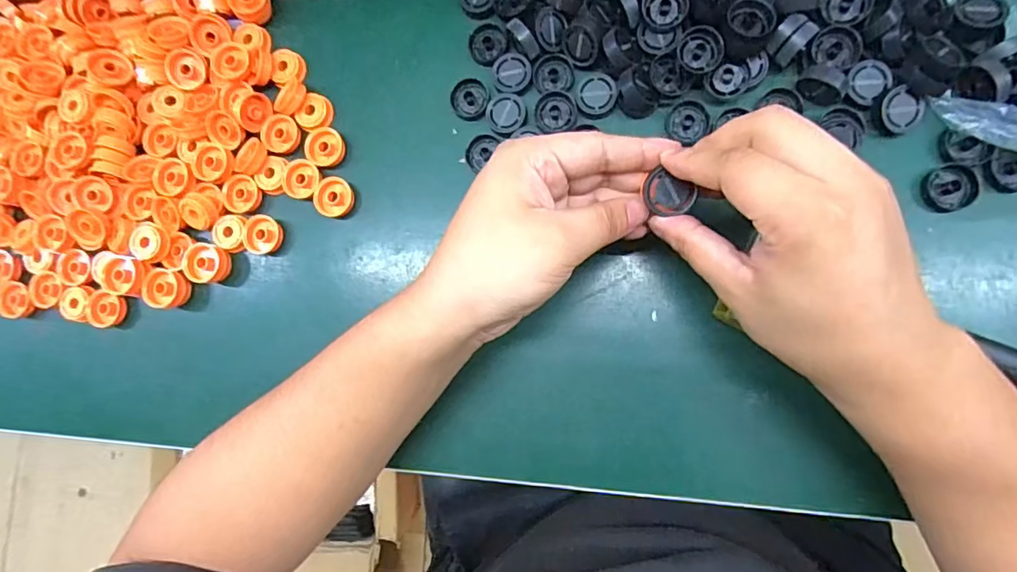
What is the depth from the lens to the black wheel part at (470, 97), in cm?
34.3
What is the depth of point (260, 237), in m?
0.35
